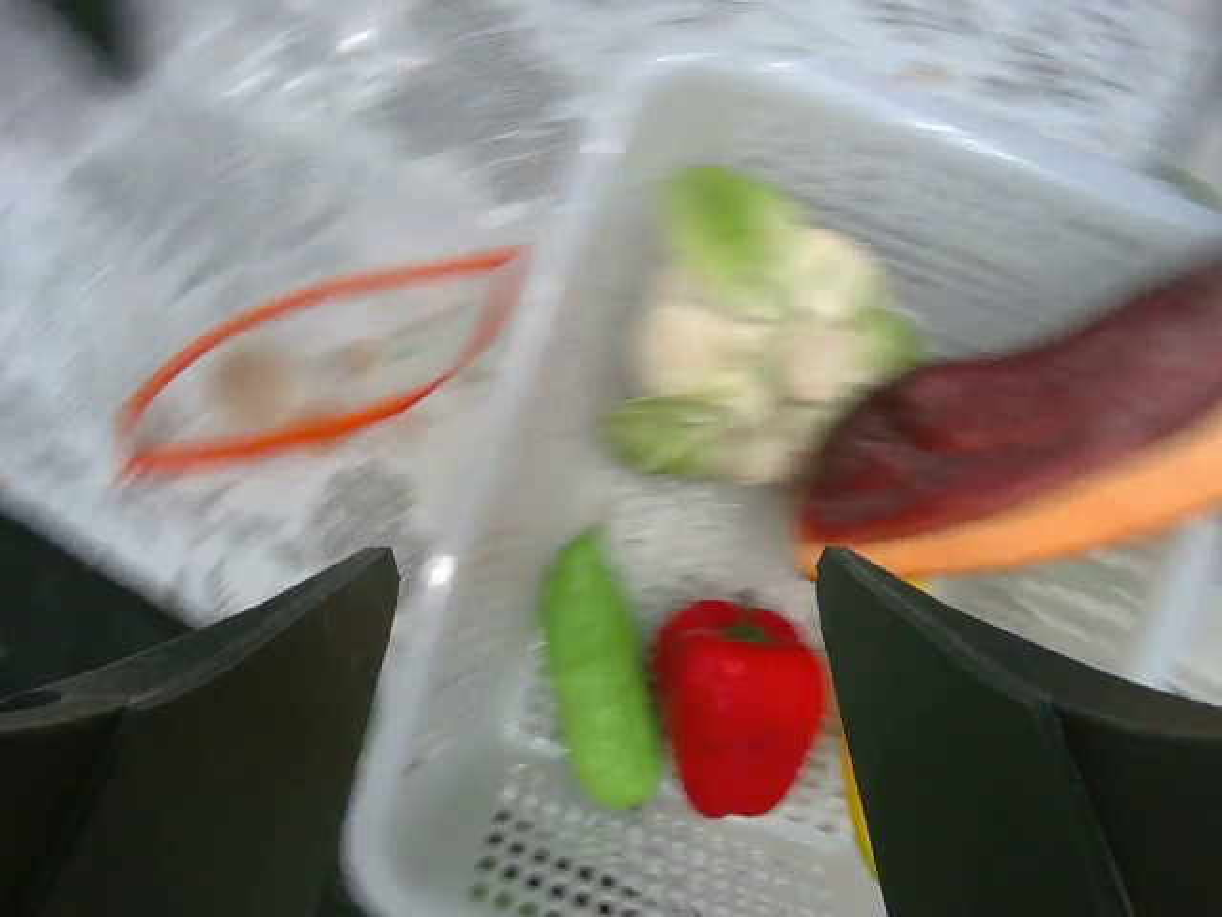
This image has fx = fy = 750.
Does the green toy vegetable @ (596, 658) measure less than 2.7 cm from side to side?
Options: No | Yes
Answer:
No
From the image, estimate how long the green toy vegetable @ (596, 658) really is.
Options: 12.0 cm | 6.6 cm
Answer:
12.0 cm
Estimate the camera's range to the green toy vegetable @ (596, 658).
Options: 32.7 cm | 15.3 cm
Answer:
32.7 cm
I'd like the distance from the camera to the red pepper.
Options: 30.0 cm | 4.5 cm | 16.0 cm | 8.5 cm
Answer:
30.0 cm
What is the distance between the green toy vegetable @ (596, 658) and the white perforated tray @ (875, 176), measured point to point?
Options: 8.4 cm | 13.7 cm | 22.3 cm | 5.1 cm
Answer:
22.3 cm
